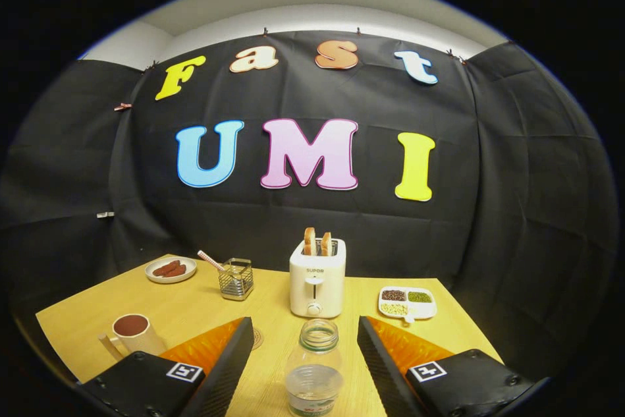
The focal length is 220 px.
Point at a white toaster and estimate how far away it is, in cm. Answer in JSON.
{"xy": [316, 271], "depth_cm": 42.7}
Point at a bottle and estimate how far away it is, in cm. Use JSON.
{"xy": [313, 366], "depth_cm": 16.8}
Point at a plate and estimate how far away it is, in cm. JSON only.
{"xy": [187, 261], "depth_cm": 72.6}
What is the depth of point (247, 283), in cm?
55.8
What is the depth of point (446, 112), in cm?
63.6
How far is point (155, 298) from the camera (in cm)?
48.5
